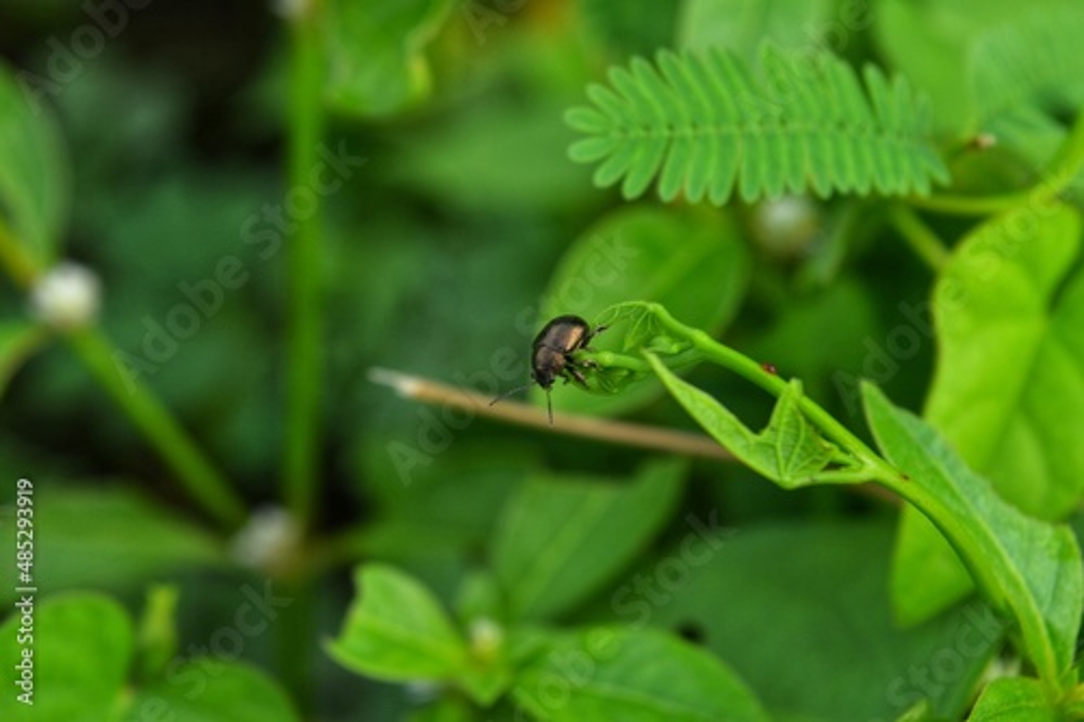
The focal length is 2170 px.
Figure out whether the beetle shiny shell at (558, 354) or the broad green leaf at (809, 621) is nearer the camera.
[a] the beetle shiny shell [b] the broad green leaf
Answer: [a] the beetle shiny shell
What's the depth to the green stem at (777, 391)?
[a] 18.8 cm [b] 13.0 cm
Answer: [b] 13.0 cm
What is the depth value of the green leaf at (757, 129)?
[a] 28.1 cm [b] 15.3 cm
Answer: [b] 15.3 cm
